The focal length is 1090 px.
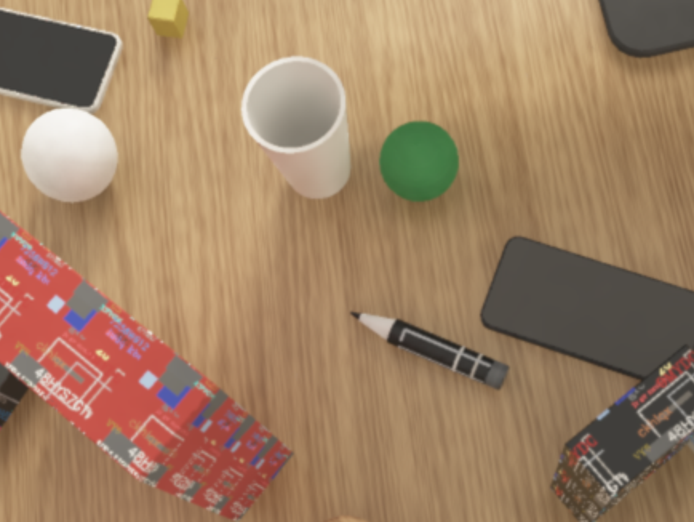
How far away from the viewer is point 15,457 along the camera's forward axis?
0.776m

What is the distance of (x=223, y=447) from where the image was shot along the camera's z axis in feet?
2.019

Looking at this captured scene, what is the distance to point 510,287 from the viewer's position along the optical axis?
2.489 ft

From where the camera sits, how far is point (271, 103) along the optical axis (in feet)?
2.493

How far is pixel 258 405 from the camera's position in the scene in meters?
0.764

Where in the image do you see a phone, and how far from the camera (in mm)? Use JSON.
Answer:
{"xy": [27, 56], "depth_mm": 873}

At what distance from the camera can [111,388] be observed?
555 mm

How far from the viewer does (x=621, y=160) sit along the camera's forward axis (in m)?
0.787

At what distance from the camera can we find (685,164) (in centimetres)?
78.0
